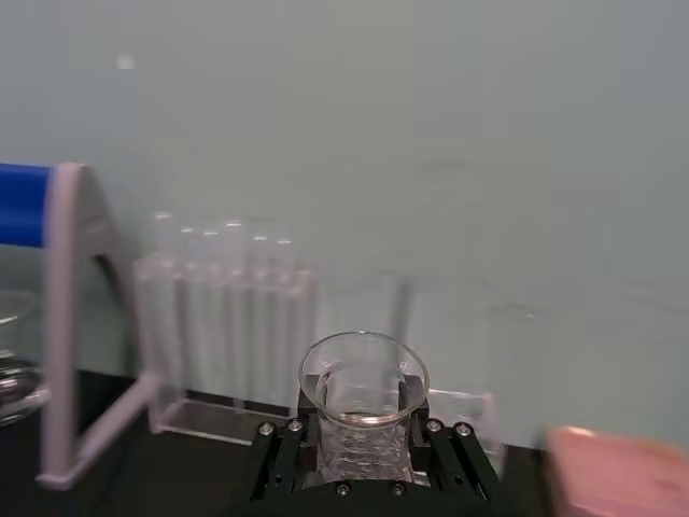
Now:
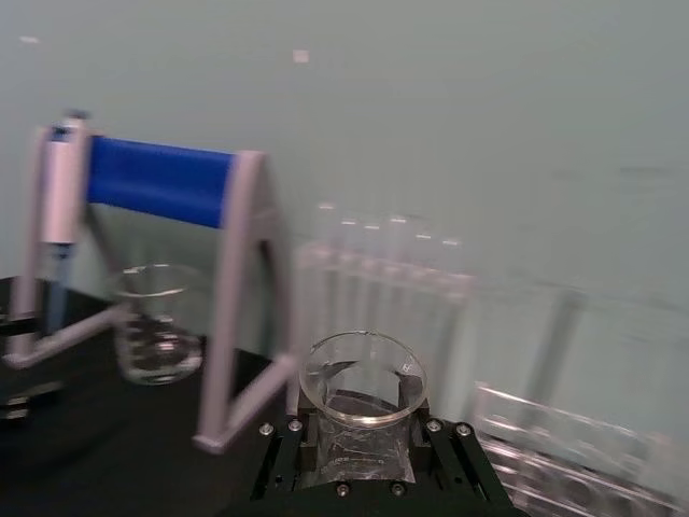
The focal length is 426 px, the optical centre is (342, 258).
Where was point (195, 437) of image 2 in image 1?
[39, 477]
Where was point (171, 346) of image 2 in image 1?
[14, 381]
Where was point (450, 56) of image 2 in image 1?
[271, 63]
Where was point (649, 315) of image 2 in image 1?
[467, 290]
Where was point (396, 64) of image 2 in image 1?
[222, 71]
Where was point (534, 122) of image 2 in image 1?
[352, 124]
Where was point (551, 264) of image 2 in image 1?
[384, 253]
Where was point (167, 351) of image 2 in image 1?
[9, 388]
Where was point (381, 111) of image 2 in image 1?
[213, 117]
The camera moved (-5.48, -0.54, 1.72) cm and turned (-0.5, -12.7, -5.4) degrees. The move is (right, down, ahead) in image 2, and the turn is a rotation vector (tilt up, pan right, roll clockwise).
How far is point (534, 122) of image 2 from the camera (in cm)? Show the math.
Same point in image 1: (352, 124)
Lens distortion: small
Without the rotation = (352, 124) rotated by (0.5, 12.7, 5.4) degrees = (462, 121)
Disparity in x = 462 − 534 = -72 px
Pixels from centre = 462 − 342 = 120 px
Depth = (focal length × move right − pixels from centre × move ahead) / disparity = (426 × (-5.48) − 120 × 1.72) / (-72) = (-2334.48 − 206.4) / (-72) = -2540.88 / (-72) = 35.3 cm
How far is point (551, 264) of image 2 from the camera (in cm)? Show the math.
Same point in image 1: (384, 253)
Lens distortion: small
Without the rotation = (384, 253) rotated by (0.5, 12.7, 5.4) degrees = (483, 258)
Disparity in x = 483 − 551 = -68 px
Pixels from centre = 483 − 342 = 141 px
Depth = (focal length × move right − pixels from centre × move ahead) / disparity = (426 × (-5.48) − 141 × 1.72) / (-68) = (-2334.48 − 242.52) / (-68) = -2577 / (-68) = 37.9 cm
